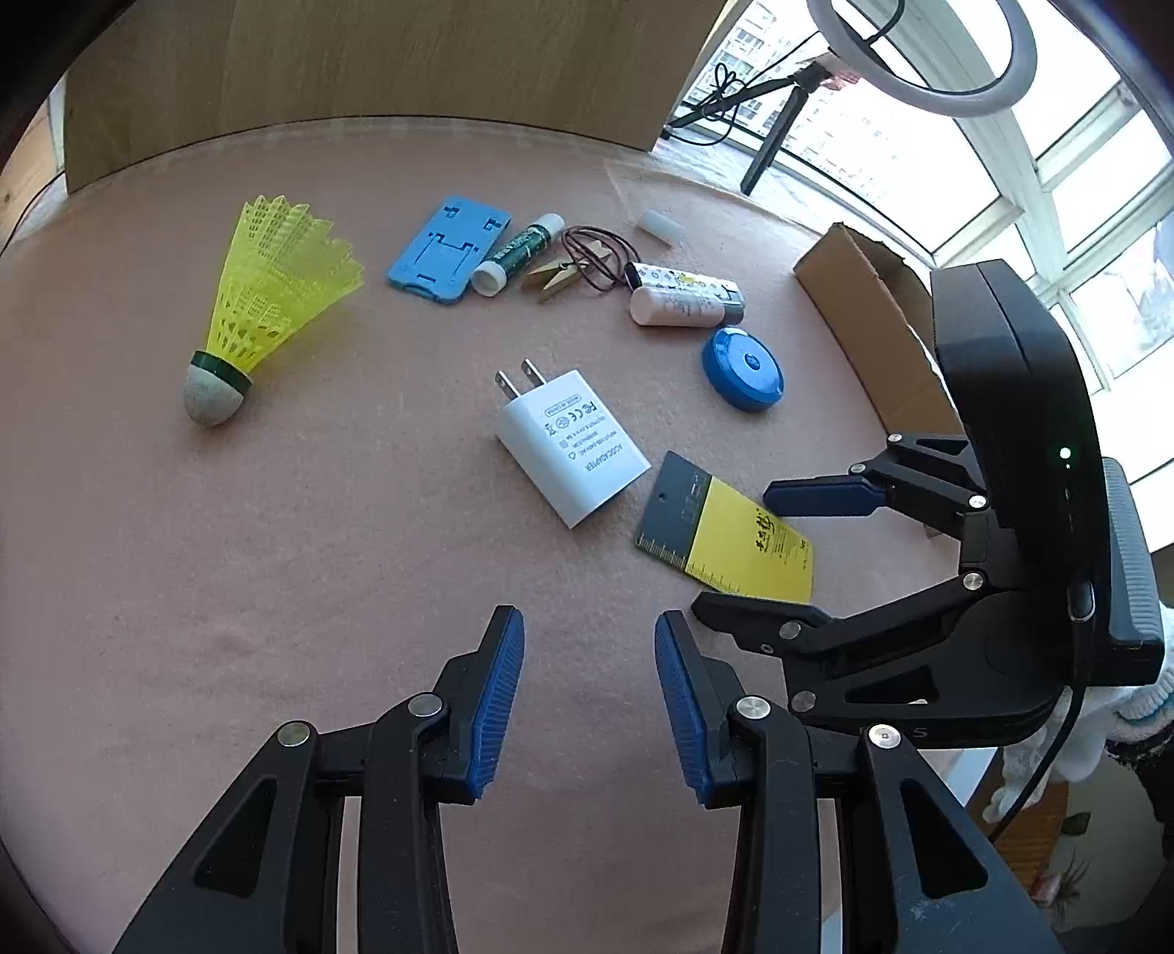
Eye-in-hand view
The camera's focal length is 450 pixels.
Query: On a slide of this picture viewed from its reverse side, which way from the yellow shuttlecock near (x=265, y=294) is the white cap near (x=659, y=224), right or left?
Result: left
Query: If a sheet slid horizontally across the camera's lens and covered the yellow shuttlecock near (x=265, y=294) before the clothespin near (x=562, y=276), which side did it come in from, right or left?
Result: left
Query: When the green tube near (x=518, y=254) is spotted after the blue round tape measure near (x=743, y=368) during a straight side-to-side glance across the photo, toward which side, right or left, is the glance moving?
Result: left
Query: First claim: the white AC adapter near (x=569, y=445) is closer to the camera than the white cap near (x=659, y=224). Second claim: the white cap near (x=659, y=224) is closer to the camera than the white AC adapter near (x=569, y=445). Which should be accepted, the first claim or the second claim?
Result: the first claim
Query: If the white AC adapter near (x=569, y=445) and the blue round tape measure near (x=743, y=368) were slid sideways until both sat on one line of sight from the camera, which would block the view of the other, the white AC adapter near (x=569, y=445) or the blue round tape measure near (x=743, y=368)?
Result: the white AC adapter
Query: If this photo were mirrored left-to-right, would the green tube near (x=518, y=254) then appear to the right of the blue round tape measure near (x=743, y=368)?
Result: yes
